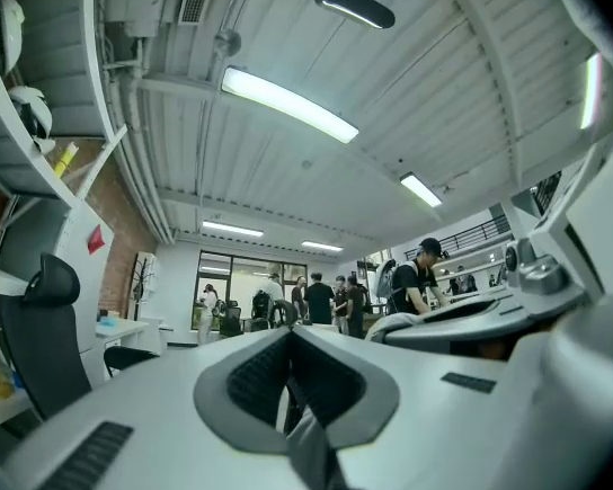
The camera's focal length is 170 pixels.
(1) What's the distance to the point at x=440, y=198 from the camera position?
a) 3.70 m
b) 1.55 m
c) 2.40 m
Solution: c
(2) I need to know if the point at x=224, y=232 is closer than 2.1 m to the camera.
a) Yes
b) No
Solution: b
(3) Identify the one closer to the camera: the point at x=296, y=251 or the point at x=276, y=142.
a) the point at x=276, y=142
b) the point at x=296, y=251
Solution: a
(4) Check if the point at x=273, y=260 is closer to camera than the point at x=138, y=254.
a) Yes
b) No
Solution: b
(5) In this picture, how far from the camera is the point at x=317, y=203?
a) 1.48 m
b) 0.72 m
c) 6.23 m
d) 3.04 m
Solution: d
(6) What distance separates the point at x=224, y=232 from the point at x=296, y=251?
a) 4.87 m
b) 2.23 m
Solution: b
